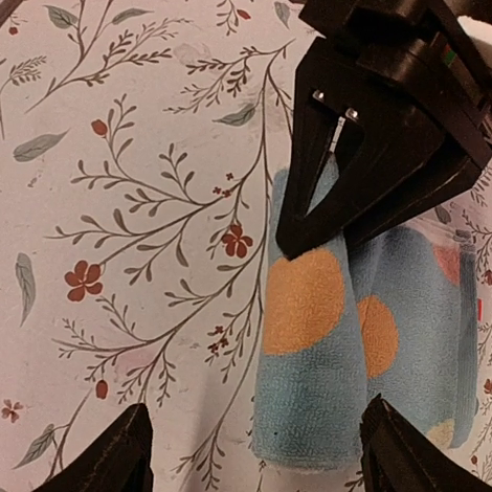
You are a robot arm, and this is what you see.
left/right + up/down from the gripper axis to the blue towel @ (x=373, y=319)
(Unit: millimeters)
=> right 60 millimeters; down 23 millimeters
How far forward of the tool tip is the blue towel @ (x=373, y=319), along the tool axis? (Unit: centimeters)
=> 7.5 centimeters
